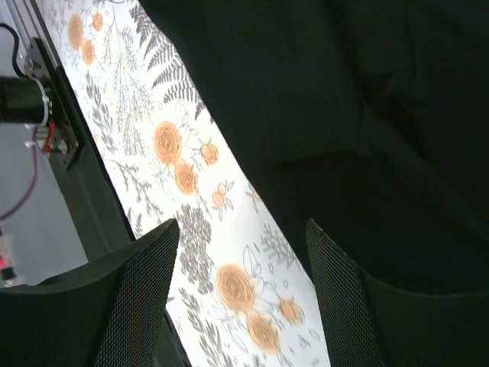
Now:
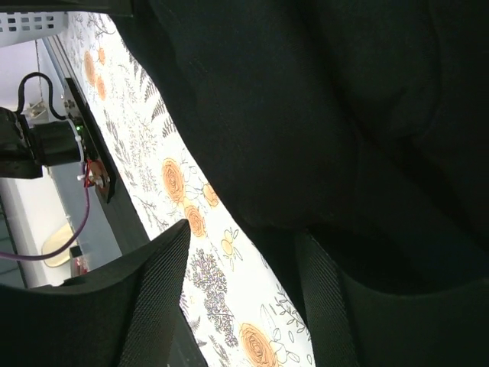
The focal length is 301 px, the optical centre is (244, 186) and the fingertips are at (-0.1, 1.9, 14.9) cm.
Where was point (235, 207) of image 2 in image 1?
[247, 152]
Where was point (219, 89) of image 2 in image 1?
[252, 59]
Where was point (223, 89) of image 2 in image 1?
[256, 59]
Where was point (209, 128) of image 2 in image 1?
[233, 89]
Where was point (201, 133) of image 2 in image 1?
[224, 93]
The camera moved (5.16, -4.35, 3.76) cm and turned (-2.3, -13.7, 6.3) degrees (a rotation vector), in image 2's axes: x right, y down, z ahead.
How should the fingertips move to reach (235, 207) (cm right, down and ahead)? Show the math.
Match in image 1: (247, 152)
Lens distortion: small
With the camera's turn undone = (247, 152) rotated by (2.3, 13.7, -6.3) degrees = (316, 134)
Parallax in x = 316 - 235 = 81 px
Pixels from centre = 316 - 244 = 72 px
Depth = (focal length * move right - pixels from centre * move ahead) / parallax = (301 * 5.16 - 72 * 3.76) / 81 = (1553.16 - 270.72) / 81 = 1282.44 / 81 = 15.8 cm
Right of the camera = (x - centre x) * depth / focal length = (235 - 244) * 15.8 / 301 = -0.5 cm
Down from the camera = (y - centre y) * depth / focal length = (207 - 186) * 15.8 / 301 = 1.1 cm
From the fingertips = (right, down, depth) - fingertips = (-0.5, 1.1, 15.8) - (-0.1, 1.9, 14.9) = (-0.4, -0.8, 0.9) cm
Would the fingertips close on that exact spot? maybe
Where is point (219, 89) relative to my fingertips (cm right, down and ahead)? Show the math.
Match in image 1: (252, 59)
Lens distortion: small
With the camera's turn undone = (252, 59) rotated by (2.3, 13.7, -6.3) degrees = (311, 36)
Parallax in x = 311 - 219 = 92 px
Pixels from centre = 311 - 244 = 67 px
Depth = (focal length * move right - pixels from centre * move ahead) / parallax = (301 * 5.16 - 67 * 3.76) / 92 = (1553.16 - 251.92) / 92 = 1301.24 / 92 = 14.1 cm
Right of the camera = (x - centre x) * depth / focal length = (219 - 244) * 14.1 / 301 = -1.2 cm
Down from the camera = (y - centre y) * depth / focal length = (89 - 186) * 14.1 / 301 = -4.5 cm
From the fingertips = (right, down, depth) - fingertips = (-1.2, -4.5, 14.1) - (-0.1, 1.9, 14.9) = (-1.1, -6.4, -0.8) cm
Would the fingertips close on that exact spot? no
